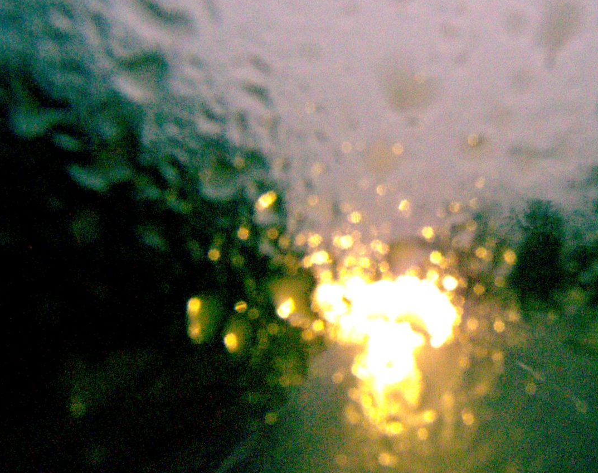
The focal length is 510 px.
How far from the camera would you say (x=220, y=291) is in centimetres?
1972

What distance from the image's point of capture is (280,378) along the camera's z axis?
9.78 metres

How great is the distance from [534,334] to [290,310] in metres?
15.3

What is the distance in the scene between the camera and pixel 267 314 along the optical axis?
24688 millimetres

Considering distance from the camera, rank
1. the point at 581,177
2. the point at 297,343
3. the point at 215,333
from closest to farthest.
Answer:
the point at 297,343, the point at 215,333, the point at 581,177

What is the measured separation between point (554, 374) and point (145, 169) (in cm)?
1311

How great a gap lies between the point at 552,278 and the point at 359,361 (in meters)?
29.0

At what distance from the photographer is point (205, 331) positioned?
17692mm

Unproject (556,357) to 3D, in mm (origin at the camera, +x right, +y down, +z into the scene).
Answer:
(5390, 2524, 9748)

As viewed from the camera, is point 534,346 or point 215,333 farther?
point 215,333

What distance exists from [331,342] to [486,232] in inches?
2547

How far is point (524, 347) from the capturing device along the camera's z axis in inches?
447

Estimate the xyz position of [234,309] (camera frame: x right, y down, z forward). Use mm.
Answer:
(-2720, 3213, 22903)

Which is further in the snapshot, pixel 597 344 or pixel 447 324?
pixel 447 324

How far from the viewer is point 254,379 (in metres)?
9.55

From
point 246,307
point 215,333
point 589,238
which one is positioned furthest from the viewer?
point 589,238

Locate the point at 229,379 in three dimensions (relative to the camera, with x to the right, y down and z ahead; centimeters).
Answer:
(-124, 261, 941)

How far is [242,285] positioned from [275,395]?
688 inches

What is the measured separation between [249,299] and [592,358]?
17.5 meters

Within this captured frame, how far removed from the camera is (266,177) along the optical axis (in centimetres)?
6336

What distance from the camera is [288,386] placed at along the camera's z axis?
8.86m

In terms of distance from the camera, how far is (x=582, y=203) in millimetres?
45672

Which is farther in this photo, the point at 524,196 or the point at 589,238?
the point at 524,196
